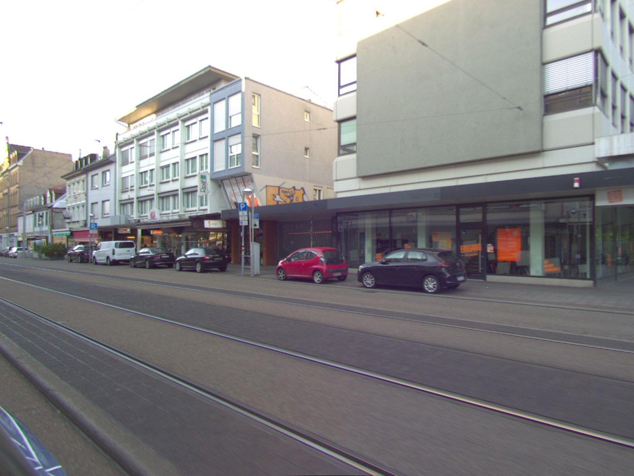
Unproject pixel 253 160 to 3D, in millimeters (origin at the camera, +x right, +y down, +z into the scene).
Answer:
(-4395, -5326, 28000)

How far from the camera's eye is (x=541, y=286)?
45.6ft

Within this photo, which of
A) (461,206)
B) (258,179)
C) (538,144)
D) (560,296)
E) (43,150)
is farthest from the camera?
(43,150)

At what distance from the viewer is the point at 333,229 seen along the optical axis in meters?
25.1

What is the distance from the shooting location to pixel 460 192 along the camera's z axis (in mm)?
14580

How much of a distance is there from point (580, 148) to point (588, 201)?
2410mm

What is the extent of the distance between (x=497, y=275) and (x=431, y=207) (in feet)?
13.1

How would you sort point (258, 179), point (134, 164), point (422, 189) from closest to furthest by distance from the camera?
point (422, 189) → point (258, 179) → point (134, 164)

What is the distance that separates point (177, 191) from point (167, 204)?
2679 mm

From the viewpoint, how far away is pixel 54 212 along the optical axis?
61.2m

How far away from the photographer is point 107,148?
150ft

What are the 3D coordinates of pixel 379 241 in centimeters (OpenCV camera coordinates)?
(366, 19, 2290)

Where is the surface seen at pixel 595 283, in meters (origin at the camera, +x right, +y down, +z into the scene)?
(9.57, 1.53, 13.17)

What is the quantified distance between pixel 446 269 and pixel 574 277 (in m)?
5.10

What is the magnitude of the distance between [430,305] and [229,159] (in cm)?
2166

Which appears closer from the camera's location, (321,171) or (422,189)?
(422,189)

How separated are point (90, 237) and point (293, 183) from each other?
26.5m

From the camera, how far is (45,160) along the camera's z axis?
79.3 metres

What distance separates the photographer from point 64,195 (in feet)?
205

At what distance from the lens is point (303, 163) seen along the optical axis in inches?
1218

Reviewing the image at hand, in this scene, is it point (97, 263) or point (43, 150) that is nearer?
point (97, 263)

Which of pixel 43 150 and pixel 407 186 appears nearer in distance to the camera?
pixel 407 186

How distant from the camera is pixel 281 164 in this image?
2934cm
